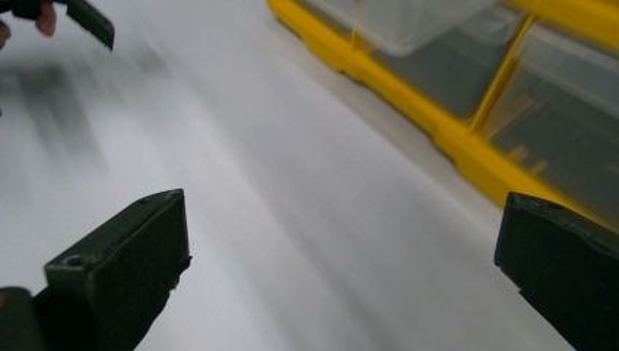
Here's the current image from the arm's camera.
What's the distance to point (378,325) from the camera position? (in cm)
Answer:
Point (378,325) sits about 17.2 centimetres away.
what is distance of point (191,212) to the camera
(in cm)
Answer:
It's 21.8 centimetres away.
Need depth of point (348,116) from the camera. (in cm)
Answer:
Approximately 26.1 centimetres.
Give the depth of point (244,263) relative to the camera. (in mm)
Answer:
It's 196 millimetres away.
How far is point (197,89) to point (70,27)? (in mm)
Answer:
Straight line: 210 millimetres.
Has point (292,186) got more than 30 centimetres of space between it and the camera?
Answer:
No.
